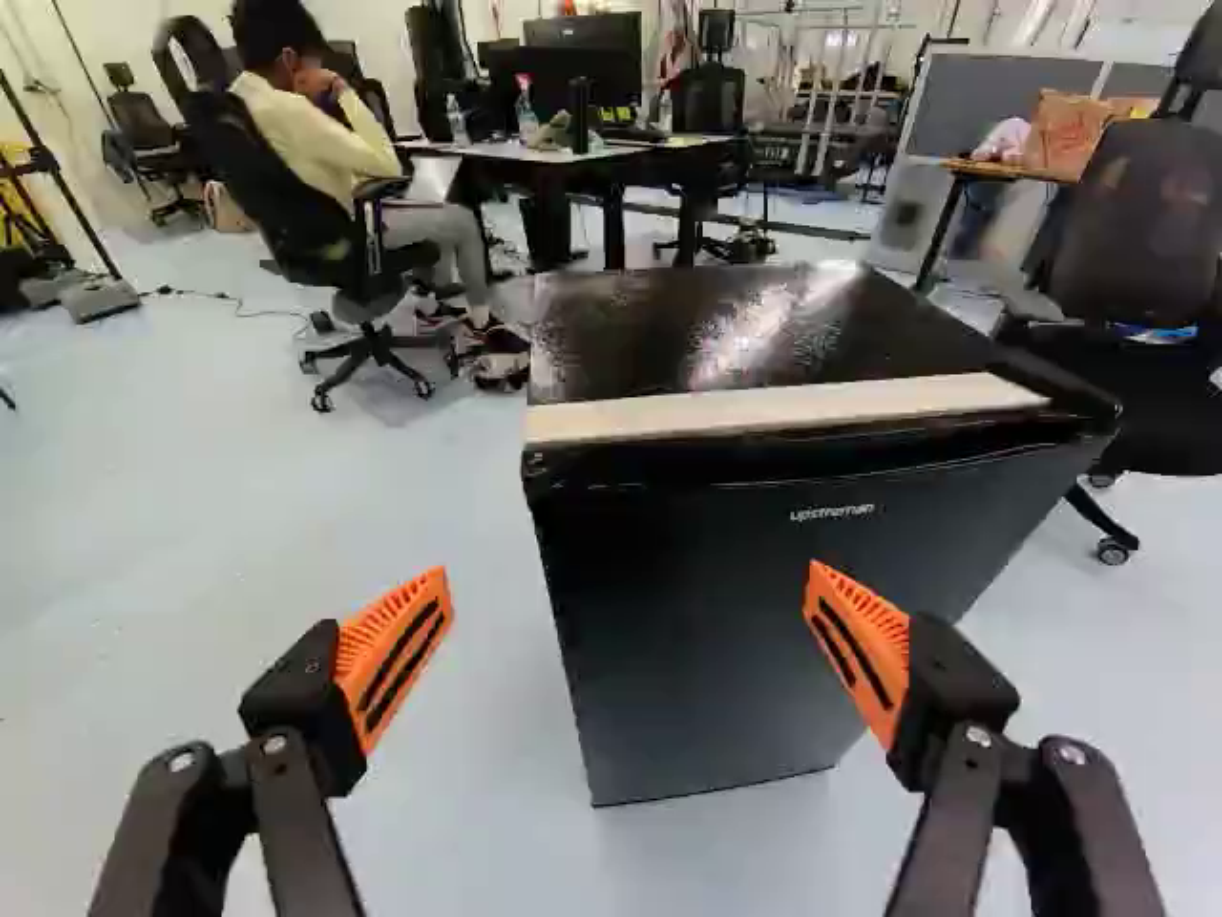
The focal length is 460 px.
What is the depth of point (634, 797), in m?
0.804
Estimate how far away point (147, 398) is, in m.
2.019
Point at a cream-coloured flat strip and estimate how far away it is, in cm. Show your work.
Pixel: (785, 405)
Edge pixels: (525, 427), (1031, 391)
Size in pixels = sqrt((1031 - 525)^2 + (427 - 391)^2) = 507 px
Physical size ≈ 41.3 cm
Depth = focal length * physical size / size in pixels = 460 * 41.3 / 507 = 37.5 cm
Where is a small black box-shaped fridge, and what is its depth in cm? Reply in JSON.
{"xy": [695, 631], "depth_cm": 45.6}
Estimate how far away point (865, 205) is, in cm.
470.9
